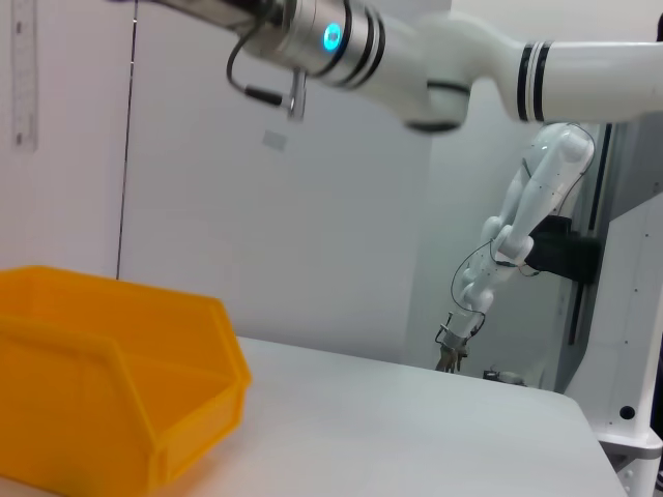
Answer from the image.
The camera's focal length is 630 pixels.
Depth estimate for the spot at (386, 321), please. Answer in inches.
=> 32.2
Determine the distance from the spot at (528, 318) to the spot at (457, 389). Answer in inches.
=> 62.8
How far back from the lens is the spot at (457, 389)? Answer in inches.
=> 28.3
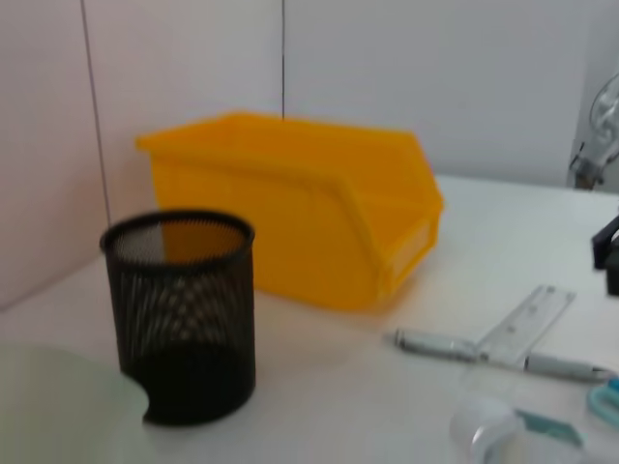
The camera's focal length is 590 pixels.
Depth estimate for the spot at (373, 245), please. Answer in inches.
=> 15.5
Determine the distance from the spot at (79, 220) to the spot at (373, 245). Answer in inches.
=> 10.2
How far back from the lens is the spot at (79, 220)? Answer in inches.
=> 19.7
